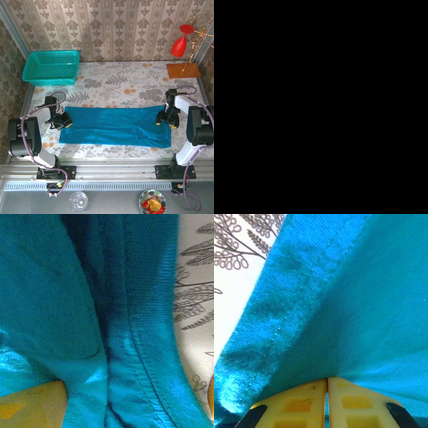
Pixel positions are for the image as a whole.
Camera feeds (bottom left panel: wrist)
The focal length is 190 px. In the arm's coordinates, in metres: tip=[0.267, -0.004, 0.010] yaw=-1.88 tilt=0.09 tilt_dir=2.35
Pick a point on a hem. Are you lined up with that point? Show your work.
Hem: pixel (146, 345)
Spot straight below the gripper: (137, 389)
Offset right in the image ≈ 0.004 m
Offset up in the image ≈ 0.027 m
Image right, in the arm's axes = (cos(yaw), sin(yaw)) = (cos(-1.88), sin(-1.88)) = (-0.304, -0.953)
Image up, in the arm's axes = (-sin(yaw), cos(yaw)) = (0.953, -0.304)
Move = offset right × image right + offset up × image up = 0.004 × (-0.304, -0.953) + 0.027 × (0.953, -0.304) = (0.025, -0.012) m
New position = tip + move = (0.267, -0.004) + (0.025, -0.012) = (0.292, -0.016) m
Length of the move = √(0.025² + (-0.012)²) = 0.028 m
Lined up (within 0.02 m)? 0.028 ≥ 0.02, so no
